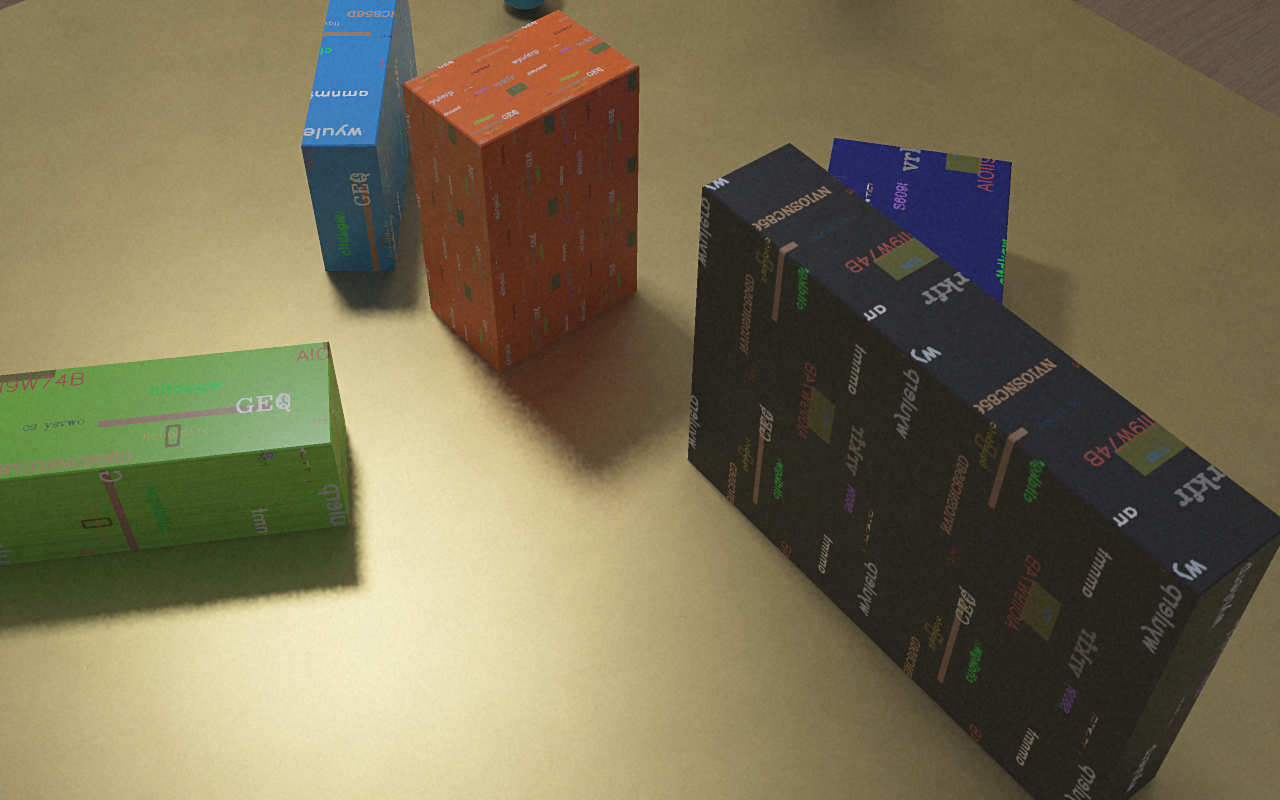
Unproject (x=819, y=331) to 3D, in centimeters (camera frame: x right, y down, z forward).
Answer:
(7.4, -2.8, 63.5)

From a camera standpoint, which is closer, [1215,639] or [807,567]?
[1215,639]

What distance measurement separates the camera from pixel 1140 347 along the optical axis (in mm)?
854

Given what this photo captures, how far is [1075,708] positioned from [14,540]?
0.492 meters

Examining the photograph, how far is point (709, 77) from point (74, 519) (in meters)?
0.505

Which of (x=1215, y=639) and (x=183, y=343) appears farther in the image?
(x=183, y=343)

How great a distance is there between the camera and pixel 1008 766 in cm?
67.4

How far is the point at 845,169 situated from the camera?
853 millimetres

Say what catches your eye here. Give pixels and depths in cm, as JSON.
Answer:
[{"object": "box", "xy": [962, 484], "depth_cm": 60.2}]

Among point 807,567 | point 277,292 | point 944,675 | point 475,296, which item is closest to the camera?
point 944,675

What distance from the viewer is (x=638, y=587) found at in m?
0.742

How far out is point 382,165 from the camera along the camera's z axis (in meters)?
0.843

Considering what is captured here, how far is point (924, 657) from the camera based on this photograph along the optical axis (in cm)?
69.0

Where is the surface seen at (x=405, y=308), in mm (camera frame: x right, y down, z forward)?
(-133, -52, 868)

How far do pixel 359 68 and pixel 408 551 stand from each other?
28.7cm

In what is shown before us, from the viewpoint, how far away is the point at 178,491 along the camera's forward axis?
2.381 ft

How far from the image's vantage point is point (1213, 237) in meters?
0.915

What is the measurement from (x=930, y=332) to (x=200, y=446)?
343 mm
